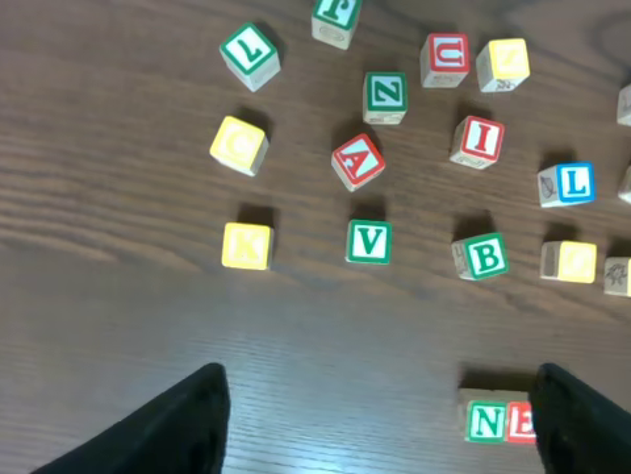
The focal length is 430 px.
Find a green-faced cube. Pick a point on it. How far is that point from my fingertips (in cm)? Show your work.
Where the fingertips would meet: pixel (371, 388), depth ~ 9.5 cm
Green-faced cube: pixel (387, 84), depth ~ 31.4 cm
Ahead = object depth - fingertip depth = 31.4 - 9.5 = 21.9 cm
Right of the fingertips ~ 0.9 cm
Down from the fingertips ~ -14.6 cm
Distance = sqrt(ahead**2 + right**2 + down**2) = sqrt(21.9**2 + 0.9**2 + (-14.6)**2) = 26.3 cm
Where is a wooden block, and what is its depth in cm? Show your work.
Location: (444, 53)
Edges: (445, 33), (445, 87)
Span in the image = 87 - 33 = 54 px
Real span ~ 3.9 cm
Distance from the camera = focal length * real span / span in the image = 430 * 3.9 / 54 = 31.1 cm
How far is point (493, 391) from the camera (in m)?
0.336
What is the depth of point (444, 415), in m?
0.339
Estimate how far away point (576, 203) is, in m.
0.330
